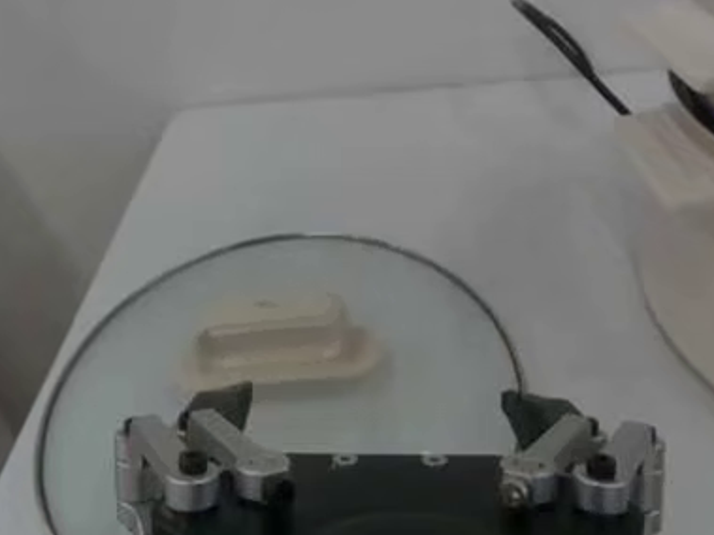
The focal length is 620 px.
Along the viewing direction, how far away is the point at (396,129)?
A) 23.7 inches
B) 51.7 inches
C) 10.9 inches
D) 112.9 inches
A
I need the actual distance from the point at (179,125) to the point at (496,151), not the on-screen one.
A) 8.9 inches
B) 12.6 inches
B
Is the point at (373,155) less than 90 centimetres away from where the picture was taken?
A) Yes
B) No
A
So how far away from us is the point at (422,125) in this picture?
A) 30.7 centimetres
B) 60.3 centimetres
B
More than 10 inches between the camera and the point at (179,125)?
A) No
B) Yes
B
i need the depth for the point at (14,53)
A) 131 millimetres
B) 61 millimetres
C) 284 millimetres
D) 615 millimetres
D
